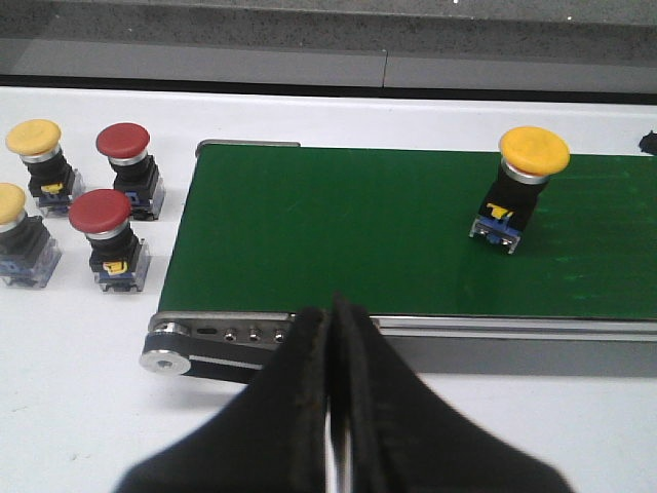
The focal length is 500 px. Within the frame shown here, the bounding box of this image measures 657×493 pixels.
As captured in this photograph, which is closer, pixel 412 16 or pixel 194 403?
pixel 194 403

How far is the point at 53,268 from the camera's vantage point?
38.7cm

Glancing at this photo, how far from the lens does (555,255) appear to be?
12.81 inches

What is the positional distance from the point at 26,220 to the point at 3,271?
0.143 feet

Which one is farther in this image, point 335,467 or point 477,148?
point 477,148

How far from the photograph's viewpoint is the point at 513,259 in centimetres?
32.2

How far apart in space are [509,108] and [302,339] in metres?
0.514

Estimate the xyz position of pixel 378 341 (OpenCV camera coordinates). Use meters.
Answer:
(0.010, 0.023, 0.100)

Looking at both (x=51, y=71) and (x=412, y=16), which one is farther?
(x=51, y=71)

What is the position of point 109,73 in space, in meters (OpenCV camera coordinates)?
(-0.234, -0.160, 0.540)

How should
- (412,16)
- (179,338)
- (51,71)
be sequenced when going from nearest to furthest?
(179,338) → (412,16) → (51,71)

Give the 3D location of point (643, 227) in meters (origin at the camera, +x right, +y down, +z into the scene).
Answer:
(0.212, 0.003, 0.344)

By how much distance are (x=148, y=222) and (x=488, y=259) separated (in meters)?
0.274

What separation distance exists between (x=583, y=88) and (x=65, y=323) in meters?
0.555

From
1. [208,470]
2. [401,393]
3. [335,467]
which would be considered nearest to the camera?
[208,470]

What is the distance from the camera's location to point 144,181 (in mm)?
400

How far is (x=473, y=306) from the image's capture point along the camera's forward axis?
29.7 cm

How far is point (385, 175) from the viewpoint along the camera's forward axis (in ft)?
1.216

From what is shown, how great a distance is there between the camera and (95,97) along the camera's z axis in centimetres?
53.3

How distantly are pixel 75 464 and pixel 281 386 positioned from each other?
0.918 feet

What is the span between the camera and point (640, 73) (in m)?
0.547

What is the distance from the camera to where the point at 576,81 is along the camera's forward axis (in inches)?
21.80

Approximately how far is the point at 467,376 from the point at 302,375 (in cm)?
28.3
